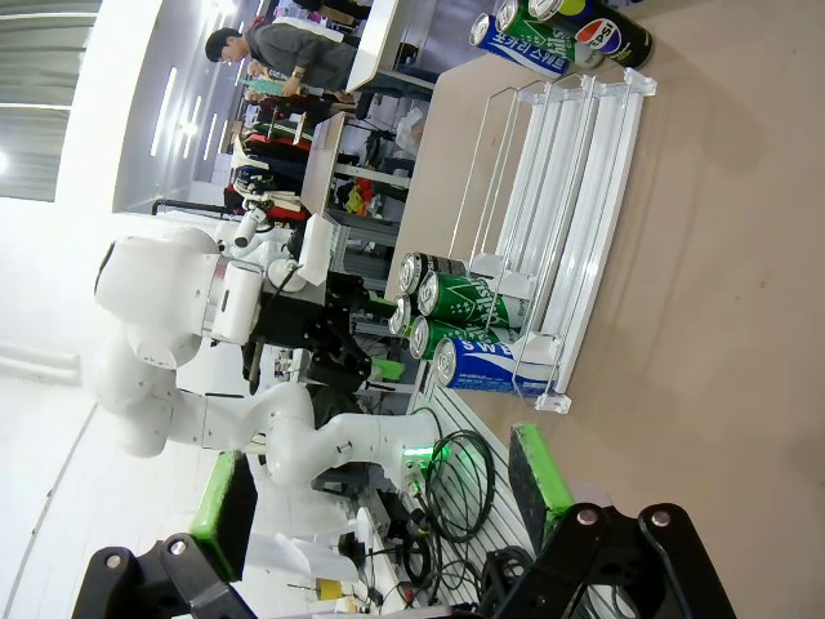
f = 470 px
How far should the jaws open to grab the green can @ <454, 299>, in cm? roughly 5.5cm
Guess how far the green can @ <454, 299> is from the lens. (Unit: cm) 53.0cm or so.
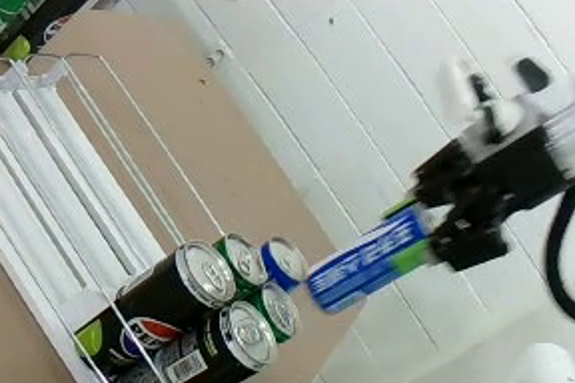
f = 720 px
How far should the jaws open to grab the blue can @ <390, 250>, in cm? roughly 4.8cm
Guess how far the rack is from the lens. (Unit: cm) 67.1cm or so.
